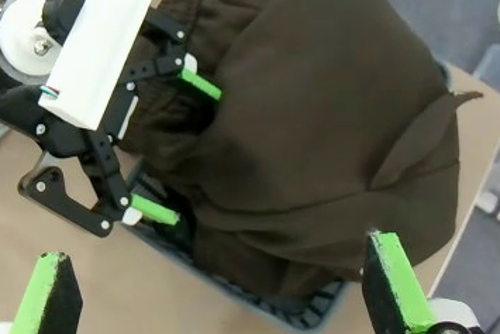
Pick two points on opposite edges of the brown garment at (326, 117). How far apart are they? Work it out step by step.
Physical size ≈ 25.5 cm
Edge pixels: (151, 170), (445, 83)
Size in the image = √((445 - 151)² + (170 - 83)²) = 307 px
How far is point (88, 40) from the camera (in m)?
0.194
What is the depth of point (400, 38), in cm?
39.9
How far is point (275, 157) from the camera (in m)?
0.354
